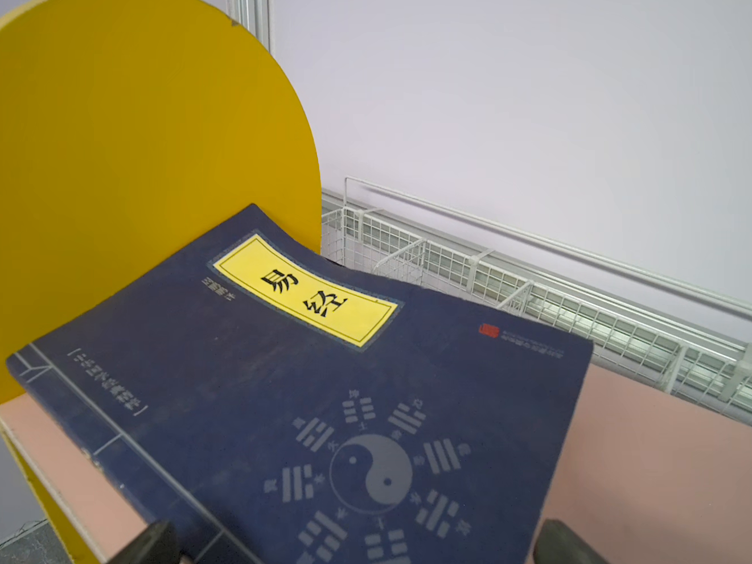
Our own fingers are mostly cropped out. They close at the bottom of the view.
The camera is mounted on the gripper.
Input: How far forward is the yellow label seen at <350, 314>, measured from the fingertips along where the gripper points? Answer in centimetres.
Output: 9 cm.
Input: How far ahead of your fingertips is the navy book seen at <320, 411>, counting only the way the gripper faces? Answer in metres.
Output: 0.05 m.
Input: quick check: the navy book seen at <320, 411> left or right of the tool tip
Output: Left.
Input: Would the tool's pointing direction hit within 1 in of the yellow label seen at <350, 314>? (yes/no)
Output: Yes.
